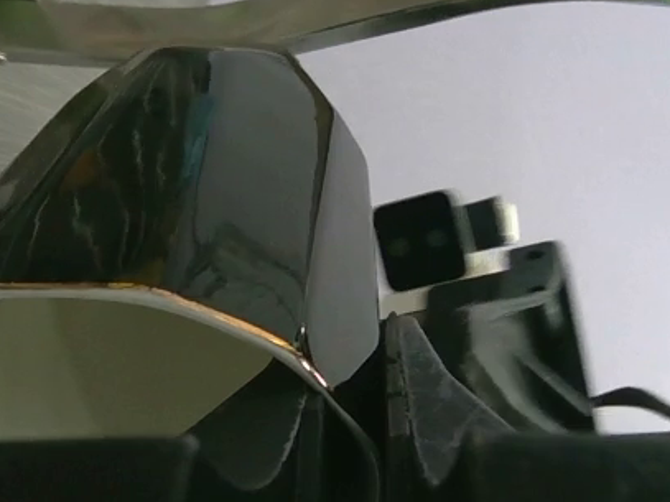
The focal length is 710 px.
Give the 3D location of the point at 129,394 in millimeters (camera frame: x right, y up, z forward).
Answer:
(-42, -30, 150)

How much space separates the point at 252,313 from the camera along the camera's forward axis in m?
0.105

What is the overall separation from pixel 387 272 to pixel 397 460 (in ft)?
0.802

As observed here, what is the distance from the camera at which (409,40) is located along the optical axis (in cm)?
74.0

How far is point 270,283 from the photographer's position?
11.2 cm

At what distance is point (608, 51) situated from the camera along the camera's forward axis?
72.3 cm

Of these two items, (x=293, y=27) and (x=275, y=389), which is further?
(x=293, y=27)

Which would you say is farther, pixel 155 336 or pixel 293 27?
pixel 293 27

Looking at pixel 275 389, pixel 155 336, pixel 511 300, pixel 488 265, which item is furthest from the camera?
pixel 488 265

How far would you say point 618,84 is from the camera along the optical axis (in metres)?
0.721

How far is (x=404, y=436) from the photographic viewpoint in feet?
0.283

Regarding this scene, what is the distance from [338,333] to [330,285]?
0.034 feet

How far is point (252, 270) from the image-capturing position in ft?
0.367

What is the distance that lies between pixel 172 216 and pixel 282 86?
0.060 meters

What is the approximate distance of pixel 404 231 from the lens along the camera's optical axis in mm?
320

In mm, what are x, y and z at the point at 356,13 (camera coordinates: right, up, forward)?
(7, 69, 206)

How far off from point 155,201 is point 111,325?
0.041 metres

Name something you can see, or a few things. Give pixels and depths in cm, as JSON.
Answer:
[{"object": "black mug", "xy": [213, 178], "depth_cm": 12.5}]
